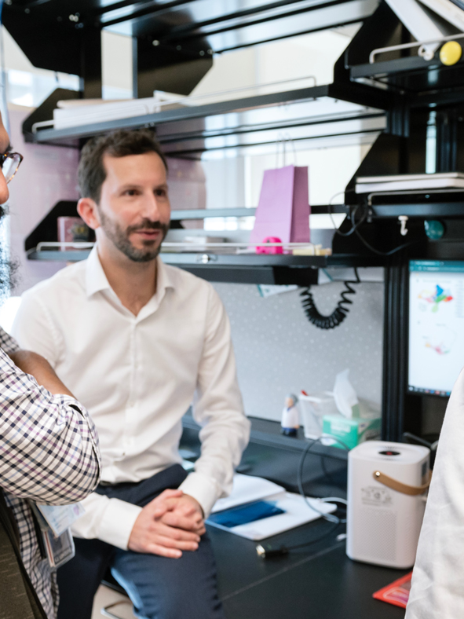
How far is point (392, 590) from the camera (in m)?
1.373
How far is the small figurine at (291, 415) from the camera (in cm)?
201.4
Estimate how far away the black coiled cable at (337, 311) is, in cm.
194.9
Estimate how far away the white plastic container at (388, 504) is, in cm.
150.5
